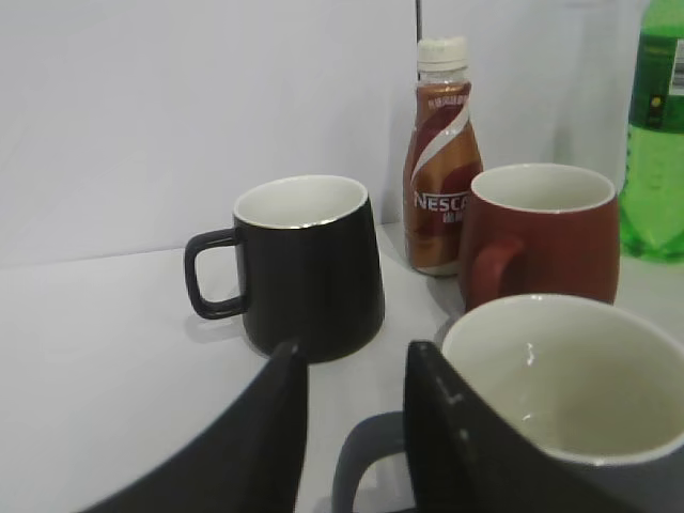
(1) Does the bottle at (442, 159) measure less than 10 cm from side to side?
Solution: Yes.
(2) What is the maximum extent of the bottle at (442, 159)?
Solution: Roughly 15.9 cm.
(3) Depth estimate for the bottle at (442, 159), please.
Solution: Roughly 35.1 cm.
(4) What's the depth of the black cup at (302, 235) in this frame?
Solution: Roughly 27.4 cm.
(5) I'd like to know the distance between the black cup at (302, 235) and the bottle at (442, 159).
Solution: Roughly 12.7 cm.
